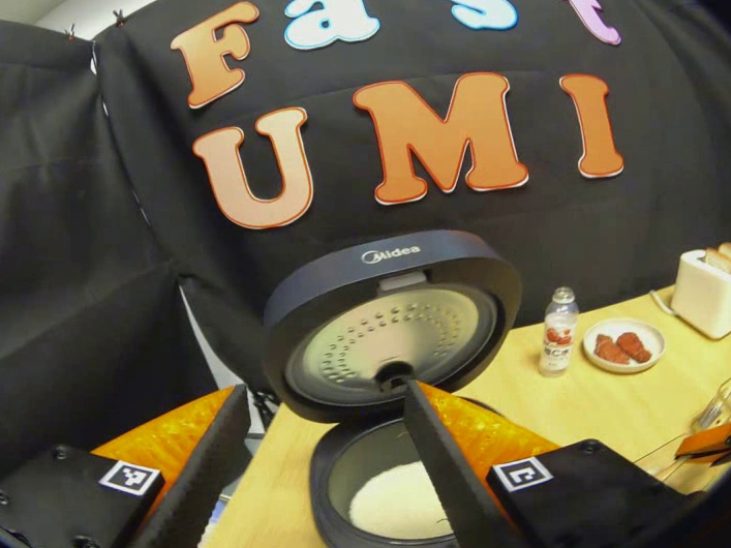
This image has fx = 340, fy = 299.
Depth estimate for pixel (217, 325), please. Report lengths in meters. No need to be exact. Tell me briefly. 0.97 m from the camera.
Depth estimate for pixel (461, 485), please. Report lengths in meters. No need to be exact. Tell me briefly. 0.08 m from the camera.
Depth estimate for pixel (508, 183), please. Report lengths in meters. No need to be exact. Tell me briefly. 0.67 m from the camera.
